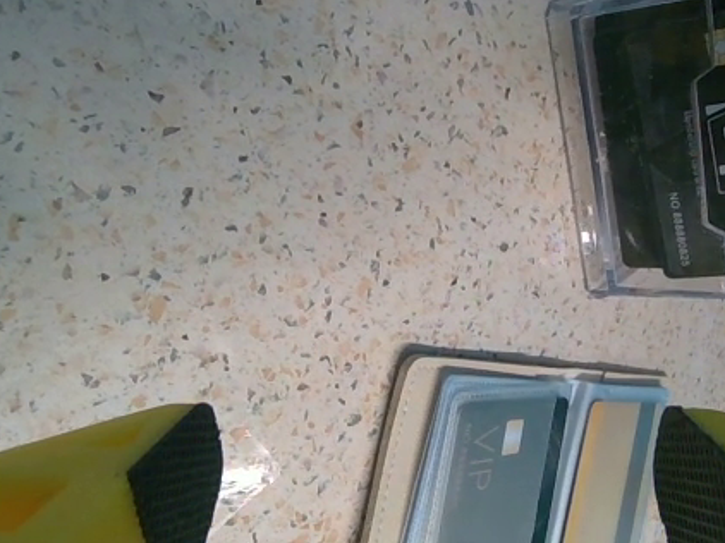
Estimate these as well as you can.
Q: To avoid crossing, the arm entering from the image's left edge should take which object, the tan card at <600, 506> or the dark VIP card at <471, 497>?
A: the dark VIP card
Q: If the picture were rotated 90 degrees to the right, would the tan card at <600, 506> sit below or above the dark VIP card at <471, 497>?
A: below
